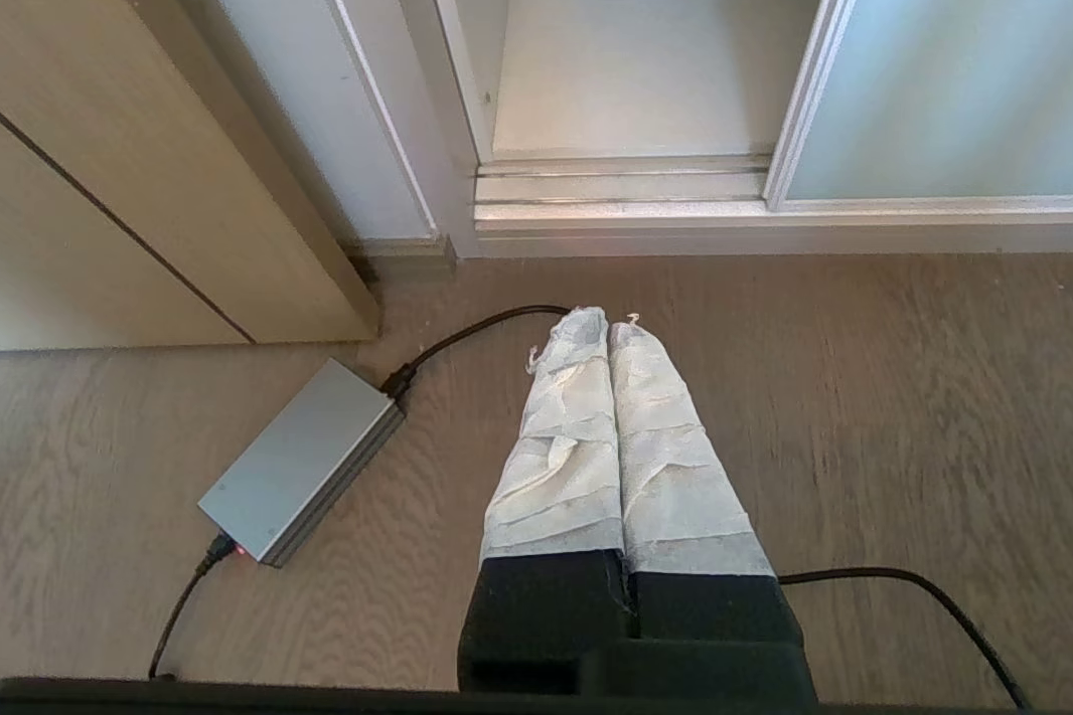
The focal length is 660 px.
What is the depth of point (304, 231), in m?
0.593
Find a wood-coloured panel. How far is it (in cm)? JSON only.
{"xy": [96, 191], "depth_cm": 52.9}
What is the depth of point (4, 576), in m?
0.726
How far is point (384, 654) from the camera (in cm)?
65.7
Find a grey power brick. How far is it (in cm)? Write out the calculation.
Location: (303, 460)
Opposite edges: (234, 541), (367, 382)
Span in pixels = √((367 - 234)² + (541 - 382)²) = 207 px
Real span ≈ 20.7 cm
Depth = focal length · real span / span in pixels = 660 · 20.7 / 207 = 66.0 cm
